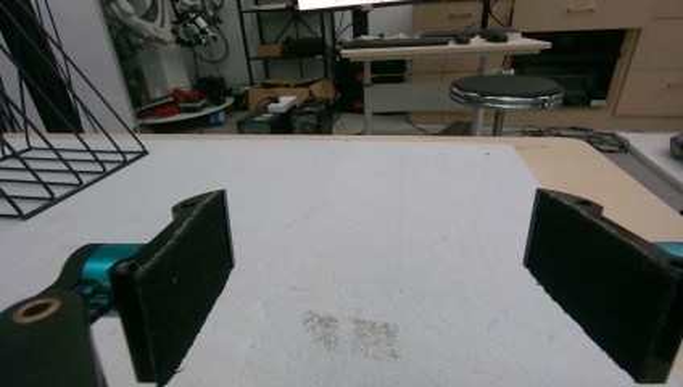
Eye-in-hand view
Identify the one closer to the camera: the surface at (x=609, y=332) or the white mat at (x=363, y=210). surface at (x=609, y=332)
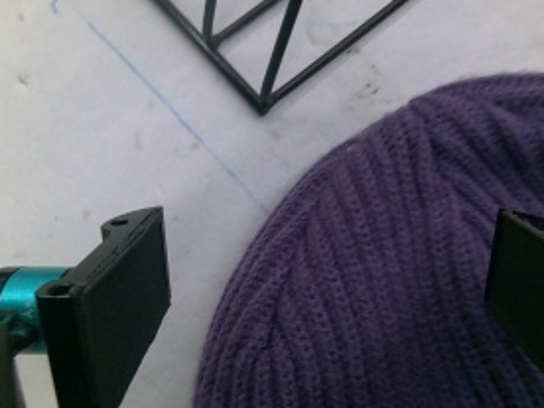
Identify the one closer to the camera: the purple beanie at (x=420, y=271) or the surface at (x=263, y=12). purple beanie at (x=420, y=271)
